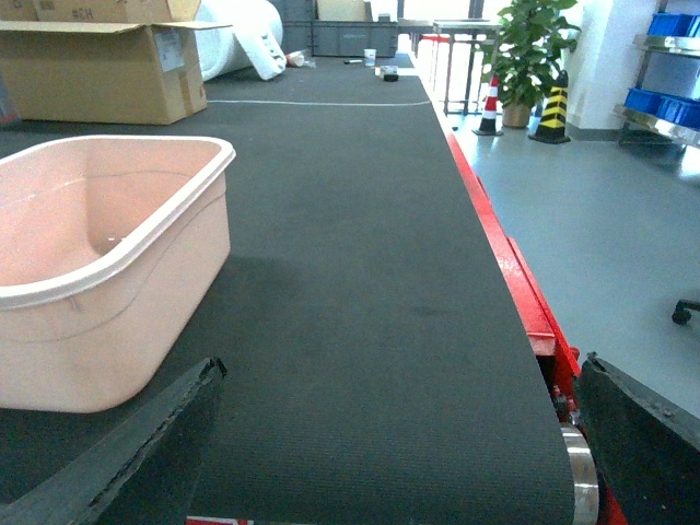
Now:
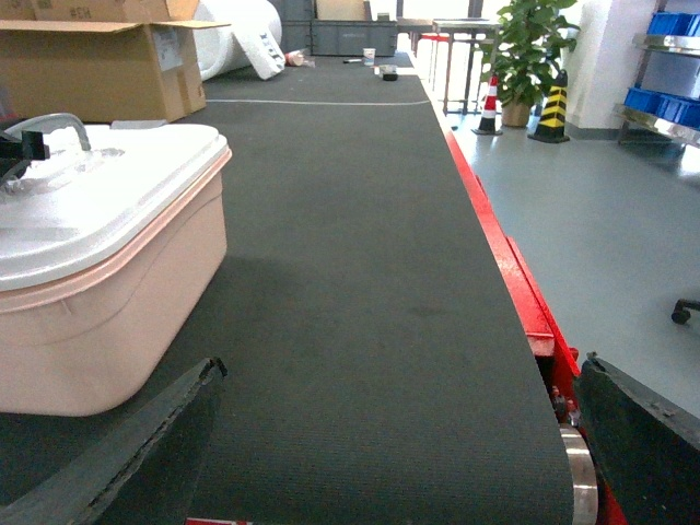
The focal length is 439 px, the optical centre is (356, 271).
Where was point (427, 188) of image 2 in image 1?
[428, 189]
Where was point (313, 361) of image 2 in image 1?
[315, 360]
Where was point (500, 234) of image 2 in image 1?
[501, 235]
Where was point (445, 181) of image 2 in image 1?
[446, 181]
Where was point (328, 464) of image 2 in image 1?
[331, 462]
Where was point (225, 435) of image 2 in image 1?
[229, 434]
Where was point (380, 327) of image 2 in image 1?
[381, 327]
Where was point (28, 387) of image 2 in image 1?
[34, 386]
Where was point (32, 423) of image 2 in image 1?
[37, 422]
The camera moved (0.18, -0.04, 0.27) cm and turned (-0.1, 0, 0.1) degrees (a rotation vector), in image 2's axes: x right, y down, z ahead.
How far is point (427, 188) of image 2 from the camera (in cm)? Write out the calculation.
Same point in image 1: (428, 189)
Lens distortion: small
Corrected for the turn = (428, 189) rotated by (0.1, 0, -0.1) degrees = (428, 188)
Shift in x = 428 - 427 = 1 px, too small to triangulate
Estimated depth ≈ 80.7 cm
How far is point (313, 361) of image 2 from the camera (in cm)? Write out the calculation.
Same point in image 1: (315, 360)
Lens distortion: small
Corrected for the turn = (315, 360) rotated by (0.1, 0, -0.1) degrees = (315, 359)
Shift in x = 315 - 313 = 2 px, too small to triangulate
Estimated depth ≈ 41.0 cm
